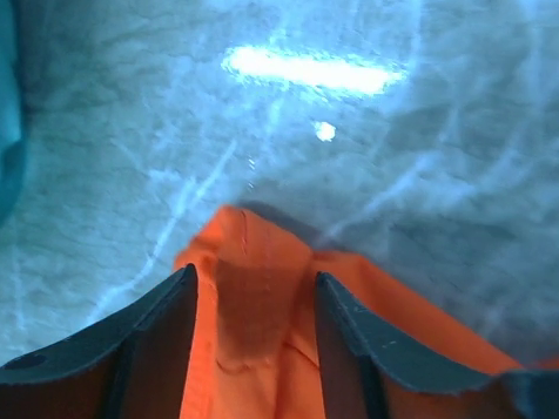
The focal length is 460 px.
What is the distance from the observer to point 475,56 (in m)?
0.143

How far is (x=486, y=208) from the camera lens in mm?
151

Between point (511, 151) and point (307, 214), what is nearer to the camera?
point (511, 151)

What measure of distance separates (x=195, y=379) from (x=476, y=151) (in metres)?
0.136

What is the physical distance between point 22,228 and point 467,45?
0.198 metres

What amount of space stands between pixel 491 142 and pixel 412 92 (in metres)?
0.030

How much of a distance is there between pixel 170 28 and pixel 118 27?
0.023m

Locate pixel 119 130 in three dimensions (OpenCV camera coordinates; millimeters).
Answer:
(-64, -32, 185)

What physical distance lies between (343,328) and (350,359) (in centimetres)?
1.5

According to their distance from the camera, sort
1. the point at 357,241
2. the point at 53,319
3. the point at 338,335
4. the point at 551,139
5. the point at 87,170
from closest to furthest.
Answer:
the point at 338,335 → the point at 551,139 → the point at 357,241 → the point at 87,170 → the point at 53,319

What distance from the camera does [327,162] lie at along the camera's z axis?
0.163 m

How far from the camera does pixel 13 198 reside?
0.205 meters

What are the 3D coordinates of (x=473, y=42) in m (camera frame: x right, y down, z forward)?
(0.060, -0.051, 0.143)

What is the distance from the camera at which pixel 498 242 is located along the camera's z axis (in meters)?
0.152

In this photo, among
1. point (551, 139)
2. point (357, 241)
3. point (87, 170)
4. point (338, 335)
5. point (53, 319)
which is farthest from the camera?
point (53, 319)

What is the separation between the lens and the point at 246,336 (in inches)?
6.23

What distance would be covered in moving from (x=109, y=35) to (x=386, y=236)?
0.423 feet

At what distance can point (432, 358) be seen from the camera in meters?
0.079

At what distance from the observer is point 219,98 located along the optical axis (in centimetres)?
17.0

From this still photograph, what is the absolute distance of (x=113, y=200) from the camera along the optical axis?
0.192 metres

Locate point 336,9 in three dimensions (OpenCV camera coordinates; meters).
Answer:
(0.019, -0.065, 0.152)

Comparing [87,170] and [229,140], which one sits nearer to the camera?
[229,140]
